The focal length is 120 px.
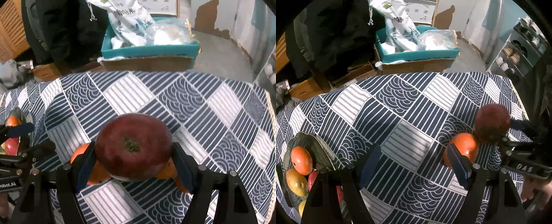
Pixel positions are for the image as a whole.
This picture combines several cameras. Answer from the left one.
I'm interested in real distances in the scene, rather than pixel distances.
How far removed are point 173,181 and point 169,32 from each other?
444 millimetres

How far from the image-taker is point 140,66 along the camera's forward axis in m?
0.40

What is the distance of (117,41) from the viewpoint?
412 mm

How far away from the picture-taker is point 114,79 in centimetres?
23.2

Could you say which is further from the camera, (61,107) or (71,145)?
(61,107)

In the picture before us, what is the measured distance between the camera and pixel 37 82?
68.1 centimetres

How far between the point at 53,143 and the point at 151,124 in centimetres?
12.1

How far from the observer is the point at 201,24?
992 millimetres

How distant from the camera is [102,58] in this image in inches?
15.07

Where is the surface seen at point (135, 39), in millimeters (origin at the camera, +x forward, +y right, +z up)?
(374, -8, 268)

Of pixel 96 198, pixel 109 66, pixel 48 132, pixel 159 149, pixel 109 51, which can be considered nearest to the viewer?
pixel 159 149

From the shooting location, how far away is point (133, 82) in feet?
0.74

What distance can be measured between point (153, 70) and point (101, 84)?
0.847 feet

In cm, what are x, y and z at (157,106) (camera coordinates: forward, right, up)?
(21.4, 3.5, 1.0)

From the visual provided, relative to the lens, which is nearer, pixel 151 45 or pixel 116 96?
pixel 116 96

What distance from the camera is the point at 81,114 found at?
8.55 inches

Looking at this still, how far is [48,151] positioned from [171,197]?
189 mm
